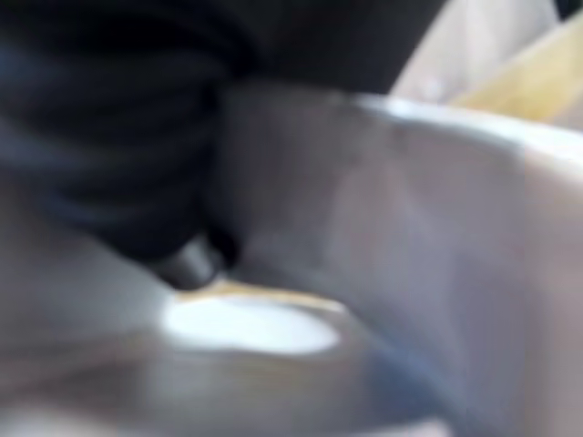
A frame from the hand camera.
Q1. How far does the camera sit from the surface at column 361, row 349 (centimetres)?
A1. The depth is 14.8 centimetres.

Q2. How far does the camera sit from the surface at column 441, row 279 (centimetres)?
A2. Approximately 8.1 centimetres.

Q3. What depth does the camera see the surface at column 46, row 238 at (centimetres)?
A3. 12.0 centimetres, roughly.

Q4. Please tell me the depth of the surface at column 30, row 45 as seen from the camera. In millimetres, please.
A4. The surface at column 30, row 45 sits about 48 millimetres away.

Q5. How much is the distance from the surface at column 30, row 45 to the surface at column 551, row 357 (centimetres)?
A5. That's roughly 12.2 centimetres.

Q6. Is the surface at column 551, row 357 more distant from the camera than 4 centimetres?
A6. Yes

